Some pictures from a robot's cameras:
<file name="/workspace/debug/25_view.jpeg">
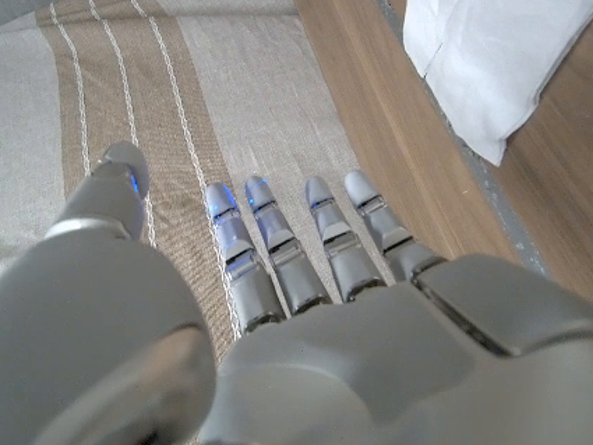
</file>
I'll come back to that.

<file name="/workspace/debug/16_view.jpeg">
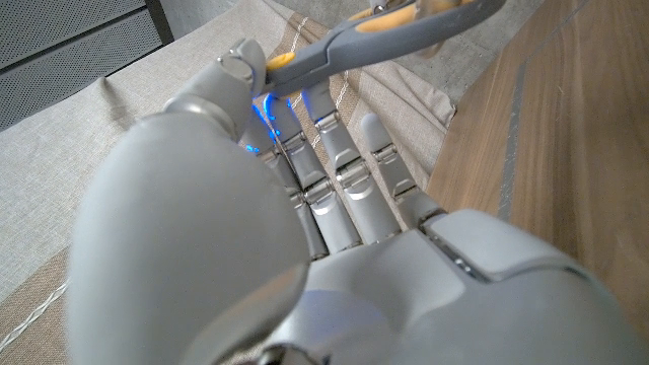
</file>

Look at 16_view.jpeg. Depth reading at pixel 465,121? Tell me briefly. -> Somewhere near 23.1 in.
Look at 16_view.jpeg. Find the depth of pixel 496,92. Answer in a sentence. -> It's roughly 19.7 in from the lens.
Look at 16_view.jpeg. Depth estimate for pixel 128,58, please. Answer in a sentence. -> Pixel 128,58 sits about 48.6 in away.
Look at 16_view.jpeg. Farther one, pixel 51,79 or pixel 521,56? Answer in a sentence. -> Pixel 51,79 is further.
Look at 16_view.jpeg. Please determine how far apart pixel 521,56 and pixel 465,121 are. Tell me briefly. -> Close to 6.0 in.
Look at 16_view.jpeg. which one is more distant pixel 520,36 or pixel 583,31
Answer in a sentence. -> Pixel 520,36 lies farther out.
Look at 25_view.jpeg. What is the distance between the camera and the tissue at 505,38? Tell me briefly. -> Maybe 7.4 in.
